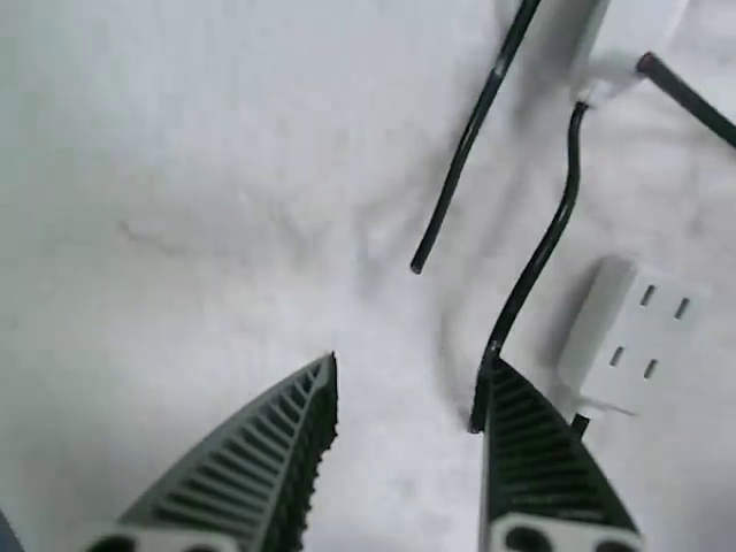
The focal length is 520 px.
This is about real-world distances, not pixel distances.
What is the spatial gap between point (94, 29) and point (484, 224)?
13.4 centimetres

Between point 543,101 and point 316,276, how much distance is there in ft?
0.292

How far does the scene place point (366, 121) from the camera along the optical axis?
0.161 meters

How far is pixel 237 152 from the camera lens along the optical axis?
166 millimetres

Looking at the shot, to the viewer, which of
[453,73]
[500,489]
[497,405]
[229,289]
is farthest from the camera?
[229,289]

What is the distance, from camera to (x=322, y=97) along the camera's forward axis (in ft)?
0.524

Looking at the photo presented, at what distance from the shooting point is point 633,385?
6.63 inches

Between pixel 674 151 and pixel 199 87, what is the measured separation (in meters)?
0.146

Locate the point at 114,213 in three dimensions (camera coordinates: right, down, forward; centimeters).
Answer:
(-8.0, -1.8, 17.3)

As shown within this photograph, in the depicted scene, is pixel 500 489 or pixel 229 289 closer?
pixel 500 489

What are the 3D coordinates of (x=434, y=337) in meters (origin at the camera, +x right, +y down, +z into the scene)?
(0.027, 0.024, 0.181)

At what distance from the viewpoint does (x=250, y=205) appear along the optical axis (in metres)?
0.170

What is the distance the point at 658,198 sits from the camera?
0.536 feet

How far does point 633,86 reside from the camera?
15.4cm

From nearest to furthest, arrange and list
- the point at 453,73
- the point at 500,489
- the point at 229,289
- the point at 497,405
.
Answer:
the point at 500,489, the point at 497,405, the point at 453,73, the point at 229,289

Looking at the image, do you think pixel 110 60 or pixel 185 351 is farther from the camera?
pixel 185 351

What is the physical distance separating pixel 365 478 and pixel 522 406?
0.111 metres

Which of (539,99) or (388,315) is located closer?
(539,99)

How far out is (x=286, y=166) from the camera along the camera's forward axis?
6.54 inches

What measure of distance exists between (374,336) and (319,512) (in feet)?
0.253

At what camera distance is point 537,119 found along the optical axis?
159mm

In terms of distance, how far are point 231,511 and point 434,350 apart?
0.363 ft

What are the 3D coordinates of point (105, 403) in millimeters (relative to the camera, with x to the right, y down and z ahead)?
(-93, 49, 194)
